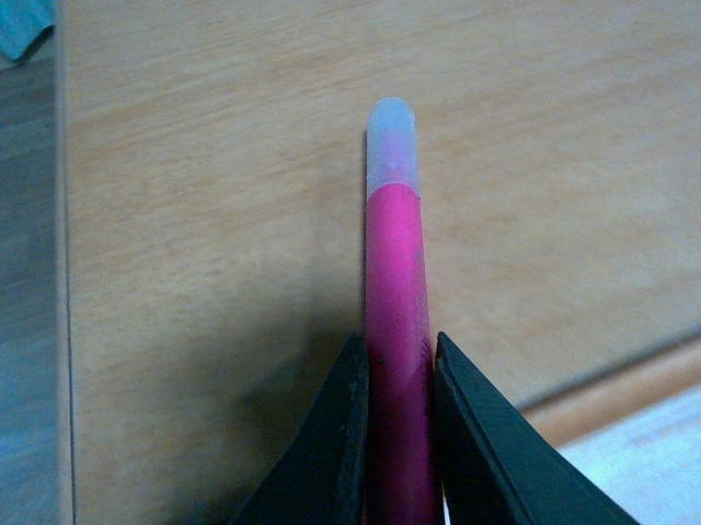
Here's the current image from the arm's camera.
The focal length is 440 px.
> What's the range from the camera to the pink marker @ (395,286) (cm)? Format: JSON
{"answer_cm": 10.2}
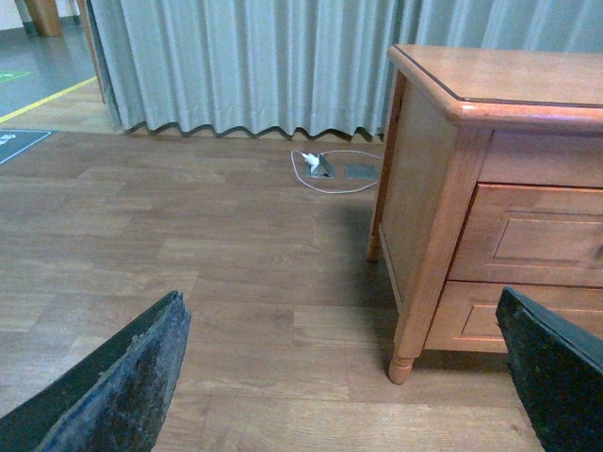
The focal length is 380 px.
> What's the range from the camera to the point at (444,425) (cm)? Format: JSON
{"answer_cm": 62.7}
